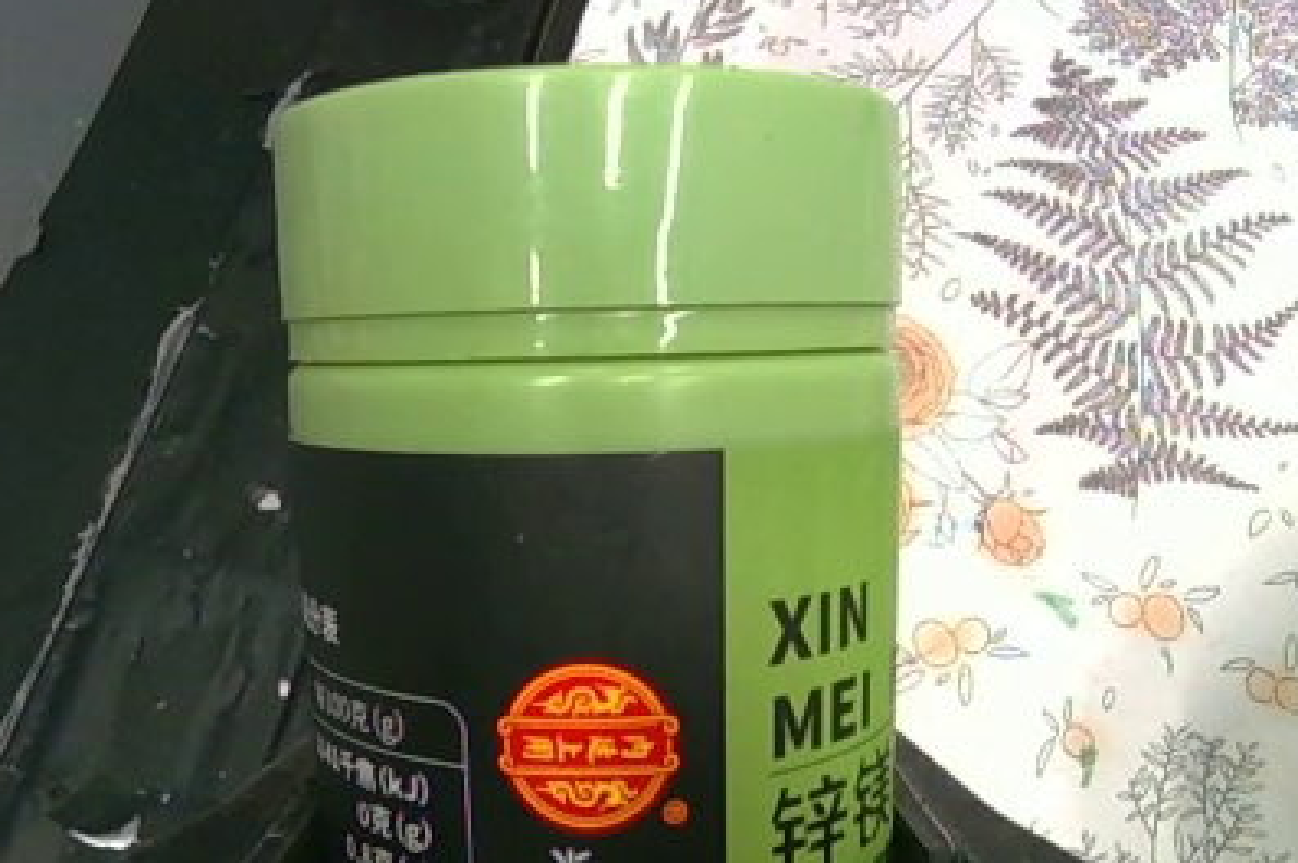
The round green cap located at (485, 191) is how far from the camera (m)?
Around 0.081 m

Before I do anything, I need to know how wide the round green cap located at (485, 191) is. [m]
Around 0.015 m

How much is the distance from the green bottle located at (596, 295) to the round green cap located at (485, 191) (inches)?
Around 0.4 in

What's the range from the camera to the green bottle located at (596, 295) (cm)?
Around 8.2 cm

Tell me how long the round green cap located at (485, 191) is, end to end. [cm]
Around 4.4 cm

